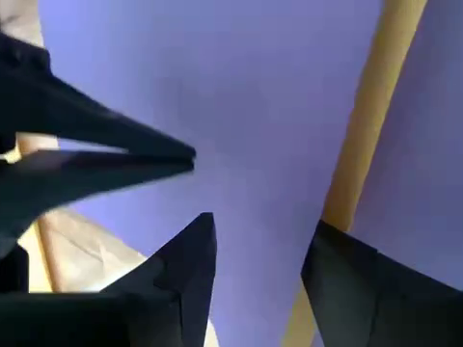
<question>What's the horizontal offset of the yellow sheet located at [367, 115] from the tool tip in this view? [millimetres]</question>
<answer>Right: 32 mm</answer>
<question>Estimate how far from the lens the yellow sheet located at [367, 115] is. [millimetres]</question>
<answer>97 mm</answer>
